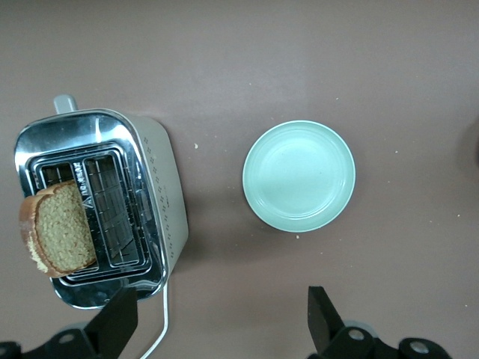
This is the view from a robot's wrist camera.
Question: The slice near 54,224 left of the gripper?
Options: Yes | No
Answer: Yes

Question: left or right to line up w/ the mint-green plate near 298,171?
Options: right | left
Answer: right

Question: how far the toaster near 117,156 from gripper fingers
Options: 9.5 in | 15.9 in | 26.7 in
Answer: 9.5 in

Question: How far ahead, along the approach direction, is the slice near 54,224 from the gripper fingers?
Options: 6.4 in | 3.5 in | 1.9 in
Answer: 6.4 in

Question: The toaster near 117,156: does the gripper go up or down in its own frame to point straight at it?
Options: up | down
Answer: up

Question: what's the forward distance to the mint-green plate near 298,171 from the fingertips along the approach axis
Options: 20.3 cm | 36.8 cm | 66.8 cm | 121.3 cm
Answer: 36.8 cm

